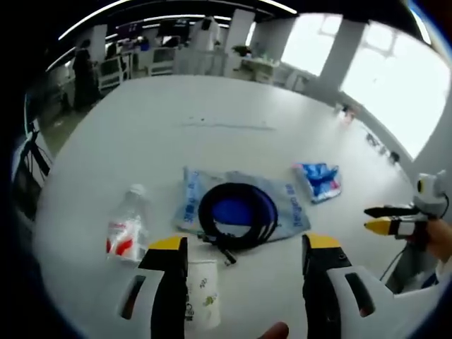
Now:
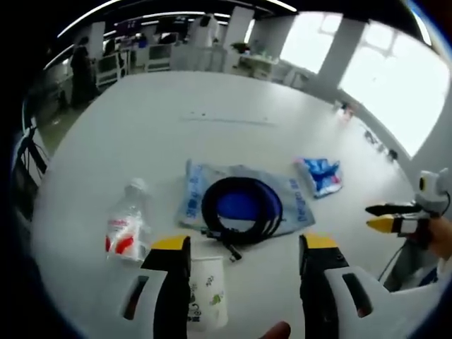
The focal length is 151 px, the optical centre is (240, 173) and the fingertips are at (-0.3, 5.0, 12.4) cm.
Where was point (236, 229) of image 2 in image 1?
[232, 235]
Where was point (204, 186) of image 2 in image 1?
[201, 192]
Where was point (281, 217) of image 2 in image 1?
[276, 223]
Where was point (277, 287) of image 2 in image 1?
[271, 290]
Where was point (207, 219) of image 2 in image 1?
[204, 224]
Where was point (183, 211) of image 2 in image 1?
[181, 216]
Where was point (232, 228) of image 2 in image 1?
[228, 233]
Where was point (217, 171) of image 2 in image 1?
[213, 177]
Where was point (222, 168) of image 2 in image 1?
[219, 174]
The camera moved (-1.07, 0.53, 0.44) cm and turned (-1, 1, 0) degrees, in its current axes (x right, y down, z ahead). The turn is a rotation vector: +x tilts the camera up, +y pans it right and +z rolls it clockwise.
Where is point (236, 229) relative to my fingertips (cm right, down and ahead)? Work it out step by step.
In image 1: (232, 235)
Lens distortion: small
Corrected for the turn = (232, 235) rotated by (1, -1, 0) degrees = (229, 232)
Disparity in x = 229 - 236 = -7 px, too small to triangulate
Estimated depth ≈ 20.7 cm
Right of the camera ≈ -0.5 cm
Down from the camera ≈ 8.1 cm
Offset = (right, down, depth) - fingertips = (-0.5, 8.1, 20.7) - (-0.3, 5.0, 12.4) = (-0.2, 3.1, 8.3) cm
Between the fingers? no
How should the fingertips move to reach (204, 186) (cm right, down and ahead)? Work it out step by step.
In image 1: (201, 192)
Lens distortion: small
Corrected for the turn = (201, 192) rotated by (1, -1, 0) degrees = (198, 189)
Disparity in x = 198 - 204 = -6 px, too small to triangulate
Estimated depth ≈ 23.4 cm
Right of the camera = (x - centre x) · depth / focal length = (204 - 240) · 23.4 / 151 = -5.6 cm
Down from the camera = (y - centre y) · depth / focal length = (186 - 173) · 23.4 / 151 = 2.0 cm
Offset = (right, down, depth) - fingertips = (-5.6, 2.0, 23.4) - (-0.3, 5.0, 12.4) = (-5.3, -3.0, 11.0) cm
Between the fingers? no
